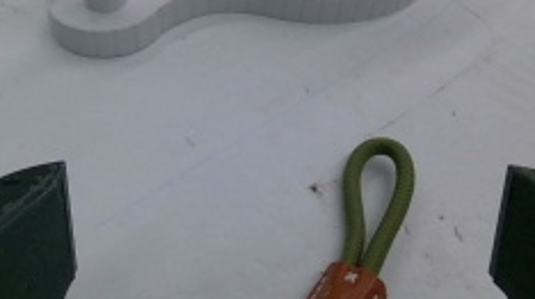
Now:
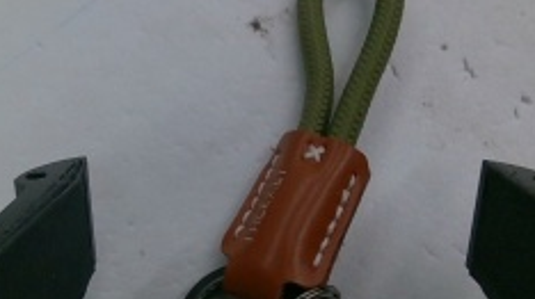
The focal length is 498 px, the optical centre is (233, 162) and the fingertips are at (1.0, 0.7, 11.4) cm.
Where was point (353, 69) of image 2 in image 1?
[378, 225]
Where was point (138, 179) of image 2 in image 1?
[228, 281]
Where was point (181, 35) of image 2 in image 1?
[263, 189]
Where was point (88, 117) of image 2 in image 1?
[196, 236]
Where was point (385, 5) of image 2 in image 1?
[402, 182]
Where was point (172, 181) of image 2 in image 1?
[252, 286]
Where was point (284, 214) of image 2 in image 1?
out of view
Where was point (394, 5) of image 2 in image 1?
[408, 183]
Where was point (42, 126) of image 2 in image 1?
[166, 239]
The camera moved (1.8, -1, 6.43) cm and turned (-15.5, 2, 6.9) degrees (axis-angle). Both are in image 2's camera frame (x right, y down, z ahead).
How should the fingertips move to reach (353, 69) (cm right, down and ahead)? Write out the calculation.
Match in image 1: (378, 225)
Lens distortion: small
Without the rotation = (378, 225) rotated by (15.5, -2, -6.9) degrees = (359, 73)
Disparity in x = 359 - 353 = 6 px, too small to triangulate
Estimated depth ≈ 12.5 cm
Right of the camera = (x - centre x) × depth / focal length = (353 - 233) × 12.5 / 498 = 3.0 cm
Down from the camera = (y - centre y) × depth / focal length = (69 - 162) × 12.5 / 498 = -2.3 cm
Offset = (right, down, depth) - fingertips = (3.0, -2.3, 12.5) - (1.0, 0.7, 11.4) = (2.0, -3.0, 1.1) cm
Between the fingers? no
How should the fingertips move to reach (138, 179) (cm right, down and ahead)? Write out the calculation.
Match in image 1: (228, 281)
Lens distortion: small
Without the rotation = (228, 281) rotated by (15.5, -2, -6.9) degrees = (217, 145)
Disparity in x = 217 - 138 = 79 px
Pixels from centre = 217 - 233 = -16 px
Depth = (focal length × move right - pixels from centre × move ahead) / disparity = (498 × 1.8 - (-16) × 6.43) / 79 = (896.4 - (-102.88)) / 79 = 999.28 / 79 = 12.6 cm
Right of the camera = (x - centre x) × depth / focal length = (138 - 233) × 12.6 / 498 = -2.4 cm
Down from the camera = (y - centre y) × depth / focal length = (179 - 162) × 12.6 / 498 = 0.4 cm
Offset = (right, down, depth) - fingertips = (-2.4, 0.4, 12.6) - (1.0, 0.7, 11.4) = (-3.4, -0.3, 1.2) cm
Between the fingers? maybe
